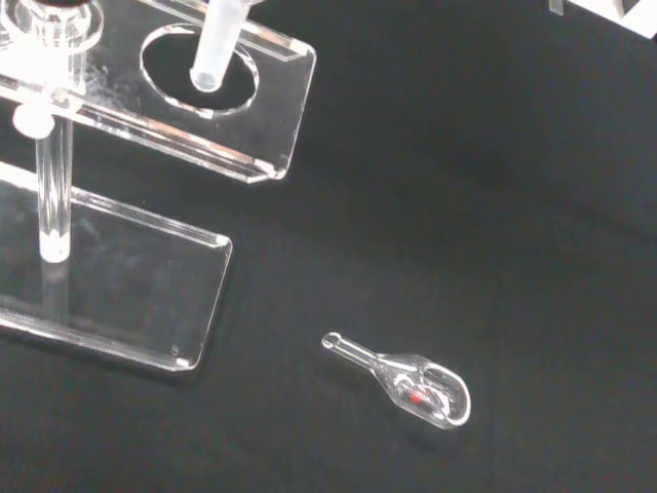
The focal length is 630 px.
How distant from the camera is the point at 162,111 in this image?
0.766 ft

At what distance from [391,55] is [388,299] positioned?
26.1 centimetres

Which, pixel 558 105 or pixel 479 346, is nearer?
pixel 479 346

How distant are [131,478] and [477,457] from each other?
0.219 meters

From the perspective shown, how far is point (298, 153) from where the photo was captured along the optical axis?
0.494 meters

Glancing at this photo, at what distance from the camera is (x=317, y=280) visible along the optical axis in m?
0.442

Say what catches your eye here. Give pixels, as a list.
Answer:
- little glass scoop (407, 378)

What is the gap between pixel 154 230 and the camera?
1.361 feet

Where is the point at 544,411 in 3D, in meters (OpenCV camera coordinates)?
(0.153, 0.118, 0.455)

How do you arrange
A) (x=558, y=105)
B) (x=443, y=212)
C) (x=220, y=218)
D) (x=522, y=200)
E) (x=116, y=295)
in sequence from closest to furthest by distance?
1. (x=116, y=295)
2. (x=220, y=218)
3. (x=443, y=212)
4. (x=522, y=200)
5. (x=558, y=105)

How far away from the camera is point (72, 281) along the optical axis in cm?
37.8

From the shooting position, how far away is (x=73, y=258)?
1.265ft

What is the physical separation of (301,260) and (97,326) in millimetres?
143

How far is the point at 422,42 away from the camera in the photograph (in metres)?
0.623

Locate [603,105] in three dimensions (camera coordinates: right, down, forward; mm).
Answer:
(292, -153, 681)

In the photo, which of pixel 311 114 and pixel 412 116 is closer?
pixel 311 114

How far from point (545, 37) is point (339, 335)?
474 mm

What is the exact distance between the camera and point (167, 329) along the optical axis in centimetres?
38.5
